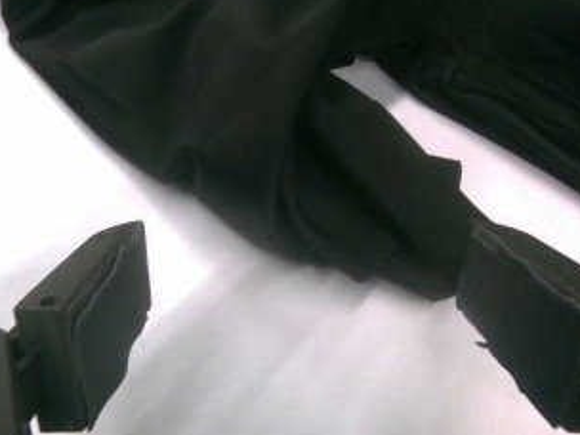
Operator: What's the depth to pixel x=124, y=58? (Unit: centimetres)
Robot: Around 15.3 centimetres.
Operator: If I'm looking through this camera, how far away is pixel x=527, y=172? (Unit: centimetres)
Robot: Around 19.6 centimetres.
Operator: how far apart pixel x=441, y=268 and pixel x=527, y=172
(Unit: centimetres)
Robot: Around 9.3 centimetres.
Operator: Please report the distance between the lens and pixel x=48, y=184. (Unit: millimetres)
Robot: Around 143 millimetres.
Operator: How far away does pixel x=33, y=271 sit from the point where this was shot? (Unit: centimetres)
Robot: Around 12.7 centimetres.
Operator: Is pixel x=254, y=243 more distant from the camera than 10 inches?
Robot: Nope.
